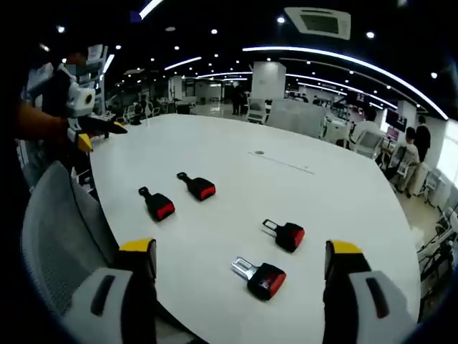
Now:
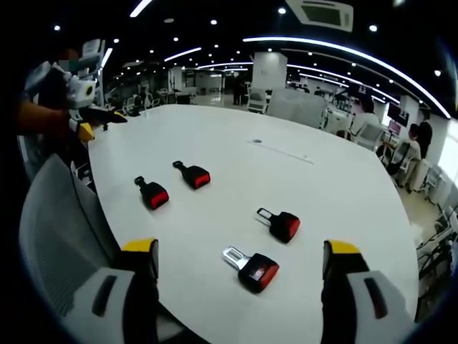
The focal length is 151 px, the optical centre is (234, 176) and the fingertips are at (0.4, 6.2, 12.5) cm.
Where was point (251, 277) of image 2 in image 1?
[260, 286]
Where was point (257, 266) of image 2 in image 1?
[266, 275]
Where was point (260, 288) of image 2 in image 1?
[269, 296]
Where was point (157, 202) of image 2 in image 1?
[163, 213]
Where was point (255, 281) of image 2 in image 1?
[264, 289]
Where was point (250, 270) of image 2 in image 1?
[259, 279]
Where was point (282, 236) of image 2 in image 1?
[287, 246]
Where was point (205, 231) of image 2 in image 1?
[212, 242]
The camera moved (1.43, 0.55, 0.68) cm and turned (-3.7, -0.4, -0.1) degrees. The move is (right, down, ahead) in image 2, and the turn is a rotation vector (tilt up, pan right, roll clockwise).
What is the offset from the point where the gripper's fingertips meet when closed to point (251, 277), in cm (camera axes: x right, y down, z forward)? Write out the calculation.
Same point in image 1: (260, 286)
Lens distortion: too large to triangulate
Estimated depth ≈ 17.4 cm
Right of the camera ≈ 2.3 cm
Down from the camera ≈ 14.0 cm
Offset = (right, down, depth) - fingertips = (2.3, 14.0, 17.4) - (0.4, 6.2, 12.5) = (1.9, 7.8, 4.9) cm
Is that point where the fingertips would close? no
